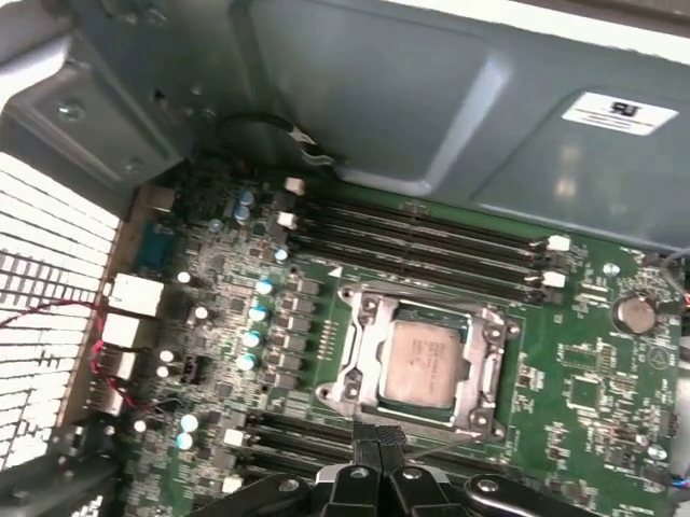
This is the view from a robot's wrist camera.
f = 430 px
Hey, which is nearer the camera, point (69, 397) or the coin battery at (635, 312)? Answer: point (69, 397)
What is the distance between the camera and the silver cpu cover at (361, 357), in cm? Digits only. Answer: 22.7
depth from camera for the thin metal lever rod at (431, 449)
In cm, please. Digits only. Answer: 22.3
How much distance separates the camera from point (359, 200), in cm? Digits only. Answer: 24.7
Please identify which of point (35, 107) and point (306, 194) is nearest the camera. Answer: point (35, 107)
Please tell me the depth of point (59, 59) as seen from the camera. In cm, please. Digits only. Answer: 11.5
